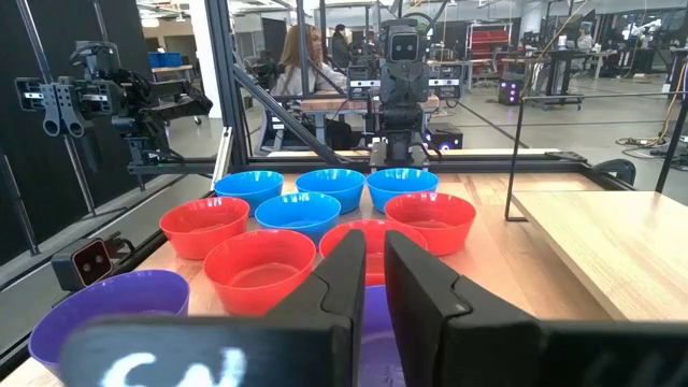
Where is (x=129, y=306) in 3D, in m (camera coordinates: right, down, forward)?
(-0.240, 0.133, 0.388)

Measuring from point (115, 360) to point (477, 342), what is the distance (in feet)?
0.151

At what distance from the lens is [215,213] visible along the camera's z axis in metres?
0.566

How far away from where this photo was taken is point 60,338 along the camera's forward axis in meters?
0.334

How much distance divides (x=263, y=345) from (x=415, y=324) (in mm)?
46

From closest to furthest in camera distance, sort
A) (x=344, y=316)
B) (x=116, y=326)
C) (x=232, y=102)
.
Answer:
1. (x=116, y=326)
2. (x=344, y=316)
3. (x=232, y=102)

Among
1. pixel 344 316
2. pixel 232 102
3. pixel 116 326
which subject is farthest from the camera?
pixel 232 102

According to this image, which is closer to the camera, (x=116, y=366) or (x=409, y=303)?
(x=116, y=366)

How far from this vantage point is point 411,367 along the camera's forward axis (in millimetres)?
75

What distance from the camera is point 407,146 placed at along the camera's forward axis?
712 millimetres

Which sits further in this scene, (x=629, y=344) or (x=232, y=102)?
(x=232, y=102)

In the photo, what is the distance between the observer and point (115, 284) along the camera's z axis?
383mm

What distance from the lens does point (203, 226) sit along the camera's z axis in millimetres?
565

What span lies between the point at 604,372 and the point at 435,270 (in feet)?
0.139

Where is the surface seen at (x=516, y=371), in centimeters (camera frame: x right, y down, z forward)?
(2.1, 2.2, 4.1)

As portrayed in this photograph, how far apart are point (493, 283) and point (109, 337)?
1.404 ft

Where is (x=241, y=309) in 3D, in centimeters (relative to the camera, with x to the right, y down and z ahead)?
(-10.7, 12.7, 36.7)

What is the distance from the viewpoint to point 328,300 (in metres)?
0.062

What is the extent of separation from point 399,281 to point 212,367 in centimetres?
5.7

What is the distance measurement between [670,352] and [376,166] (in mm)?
689

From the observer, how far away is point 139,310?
1.279ft

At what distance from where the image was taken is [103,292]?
378mm
